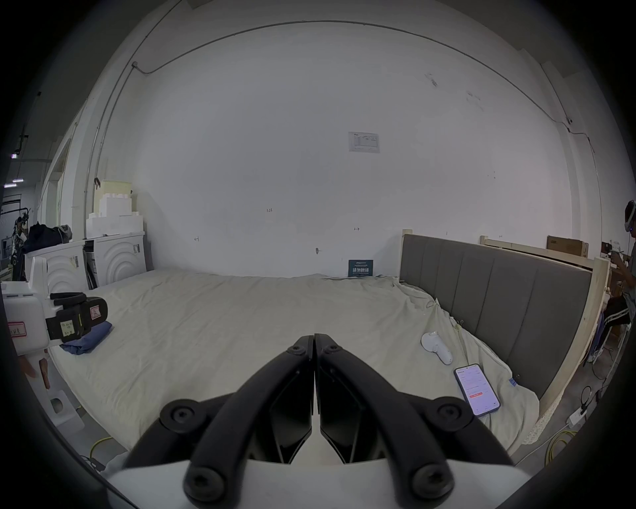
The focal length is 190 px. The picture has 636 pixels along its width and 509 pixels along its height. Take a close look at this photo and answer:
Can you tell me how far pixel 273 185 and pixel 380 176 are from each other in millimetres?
756

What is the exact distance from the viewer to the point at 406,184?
1200mm

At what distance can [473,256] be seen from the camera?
489 mm

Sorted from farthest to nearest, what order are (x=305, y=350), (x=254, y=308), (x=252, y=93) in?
(x=252, y=93)
(x=254, y=308)
(x=305, y=350)

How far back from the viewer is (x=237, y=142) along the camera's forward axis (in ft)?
3.903

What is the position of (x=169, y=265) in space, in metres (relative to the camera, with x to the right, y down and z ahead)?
(-1.352, 0.093, 1.362)

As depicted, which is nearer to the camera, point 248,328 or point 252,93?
point 248,328

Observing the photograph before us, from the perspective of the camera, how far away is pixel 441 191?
1.189 meters

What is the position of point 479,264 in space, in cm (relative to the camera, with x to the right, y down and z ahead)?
(51.0, 2.9, 45.4)

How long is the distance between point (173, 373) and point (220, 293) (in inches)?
23.58

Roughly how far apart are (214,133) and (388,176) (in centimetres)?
140.4

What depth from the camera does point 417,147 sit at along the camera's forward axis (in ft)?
3.761

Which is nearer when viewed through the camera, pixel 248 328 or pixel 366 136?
pixel 248 328

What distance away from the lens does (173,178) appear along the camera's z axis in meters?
1.243

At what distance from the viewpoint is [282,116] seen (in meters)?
1.150

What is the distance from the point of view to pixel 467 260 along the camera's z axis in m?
0.518

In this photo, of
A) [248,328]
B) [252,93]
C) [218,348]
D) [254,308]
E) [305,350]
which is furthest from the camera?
[252,93]

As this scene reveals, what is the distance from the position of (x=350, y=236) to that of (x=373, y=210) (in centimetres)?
23.9

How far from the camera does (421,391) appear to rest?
312 millimetres

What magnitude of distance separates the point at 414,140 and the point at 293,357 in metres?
1.586

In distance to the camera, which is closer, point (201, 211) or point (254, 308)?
point (254, 308)

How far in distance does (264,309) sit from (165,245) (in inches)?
52.74

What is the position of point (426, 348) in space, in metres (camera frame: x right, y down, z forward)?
(0.318, 0.273, 0.451)
